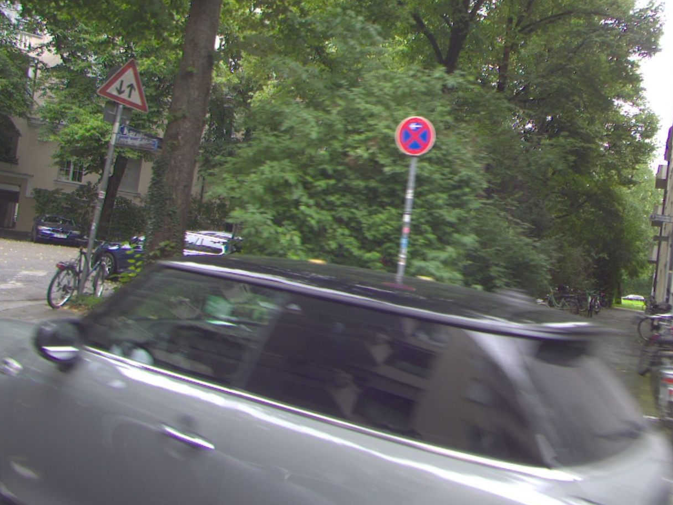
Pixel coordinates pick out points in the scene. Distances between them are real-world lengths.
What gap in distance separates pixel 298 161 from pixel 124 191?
33.4 metres

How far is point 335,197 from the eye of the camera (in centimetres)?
705

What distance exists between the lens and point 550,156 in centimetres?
1173

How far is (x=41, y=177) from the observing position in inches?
1408

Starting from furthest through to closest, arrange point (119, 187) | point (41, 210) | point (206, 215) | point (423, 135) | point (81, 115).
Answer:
point (119, 187)
point (206, 215)
point (41, 210)
point (81, 115)
point (423, 135)

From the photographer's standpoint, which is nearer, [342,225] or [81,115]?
[342,225]

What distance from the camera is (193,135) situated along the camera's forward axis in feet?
31.4

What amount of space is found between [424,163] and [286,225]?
6.05 ft

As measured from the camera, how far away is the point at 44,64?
98.3ft

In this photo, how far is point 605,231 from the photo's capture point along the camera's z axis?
42482 mm

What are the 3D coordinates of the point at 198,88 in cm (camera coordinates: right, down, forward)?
(-226, -265, 961)

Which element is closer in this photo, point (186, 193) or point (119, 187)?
point (186, 193)

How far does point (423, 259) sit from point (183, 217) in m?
4.80

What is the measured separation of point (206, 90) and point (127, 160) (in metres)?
24.1

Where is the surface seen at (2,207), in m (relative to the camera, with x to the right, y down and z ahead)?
(-24.76, -3.25, 45.20)

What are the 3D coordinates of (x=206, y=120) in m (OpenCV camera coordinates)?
(-2.20, -2.20, 9.92)

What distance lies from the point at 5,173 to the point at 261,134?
33.6m

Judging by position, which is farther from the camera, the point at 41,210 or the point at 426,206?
the point at 41,210

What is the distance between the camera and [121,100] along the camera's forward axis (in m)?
9.29

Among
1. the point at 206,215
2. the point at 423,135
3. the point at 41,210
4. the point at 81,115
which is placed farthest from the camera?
the point at 206,215

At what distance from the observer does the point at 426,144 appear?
598 centimetres

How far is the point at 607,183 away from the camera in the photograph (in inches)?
1531

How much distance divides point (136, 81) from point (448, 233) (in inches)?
228
